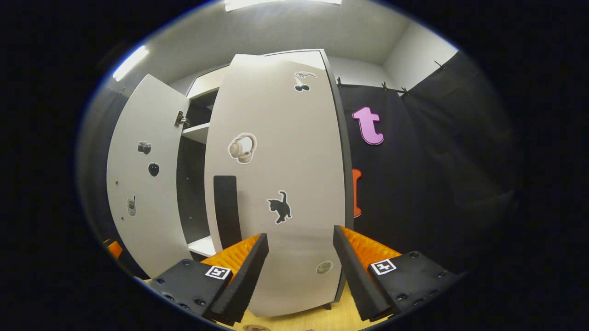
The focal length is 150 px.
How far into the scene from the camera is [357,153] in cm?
73.6

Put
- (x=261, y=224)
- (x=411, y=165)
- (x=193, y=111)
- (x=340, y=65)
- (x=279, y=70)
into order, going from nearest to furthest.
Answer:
1. (x=261, y=224)
2. (x=279, y=70)
3. (x=193, y=111)
4. (x=411, y=165)
5. (x=340, y=65)

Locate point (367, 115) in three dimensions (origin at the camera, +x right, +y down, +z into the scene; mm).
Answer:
(437, -365, 756)

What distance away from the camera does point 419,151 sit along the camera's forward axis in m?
0.681

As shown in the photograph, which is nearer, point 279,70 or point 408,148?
point 279,70

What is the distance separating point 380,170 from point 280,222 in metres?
0.687

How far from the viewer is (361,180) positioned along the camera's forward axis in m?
0.722

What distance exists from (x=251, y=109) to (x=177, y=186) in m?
0.378

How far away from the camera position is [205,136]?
17.41 inches

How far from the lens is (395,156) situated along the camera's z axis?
70.8 cm

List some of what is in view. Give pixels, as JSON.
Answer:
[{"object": "dark handle", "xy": [226, 208]}]

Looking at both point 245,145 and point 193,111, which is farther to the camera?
point 193,111

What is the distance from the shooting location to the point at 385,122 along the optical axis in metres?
0.743

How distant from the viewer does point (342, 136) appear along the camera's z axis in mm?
284

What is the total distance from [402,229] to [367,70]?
6.868ft

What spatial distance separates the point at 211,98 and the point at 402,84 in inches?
77.67

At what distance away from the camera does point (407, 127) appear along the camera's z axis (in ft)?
2.348

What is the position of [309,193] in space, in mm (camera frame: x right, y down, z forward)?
(26, 51, 261)
